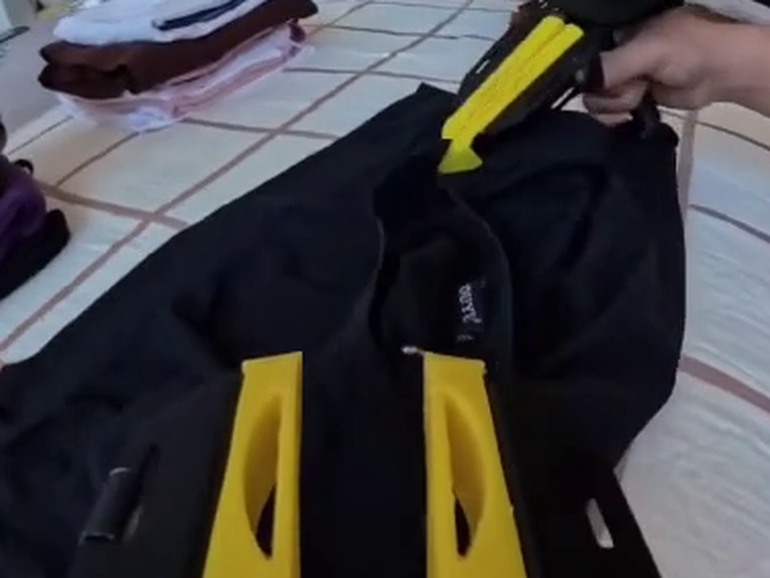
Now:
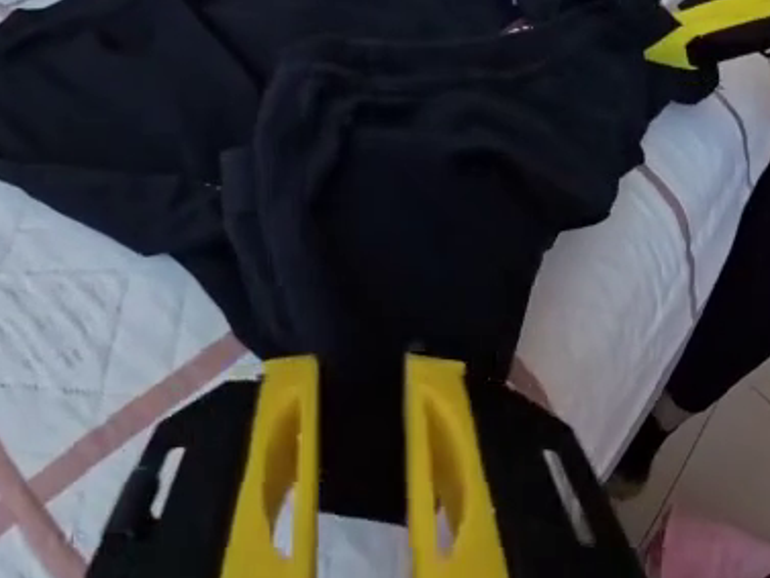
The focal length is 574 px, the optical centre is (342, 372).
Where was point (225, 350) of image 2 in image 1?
out of view
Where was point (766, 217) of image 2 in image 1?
out of view
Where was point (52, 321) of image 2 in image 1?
out of view
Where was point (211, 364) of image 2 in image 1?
out of view
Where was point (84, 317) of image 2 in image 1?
out of view
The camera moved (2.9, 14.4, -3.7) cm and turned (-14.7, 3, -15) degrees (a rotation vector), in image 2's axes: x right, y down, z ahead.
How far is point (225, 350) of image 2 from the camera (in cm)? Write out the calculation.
Match in image 1: out of view, so can't triangulate
Depth by eye ≈ 25.4 cm
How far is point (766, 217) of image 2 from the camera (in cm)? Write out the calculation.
Match in image 1: out of view, so can't triangulate
Depth by eye ≈ 50.1 cm
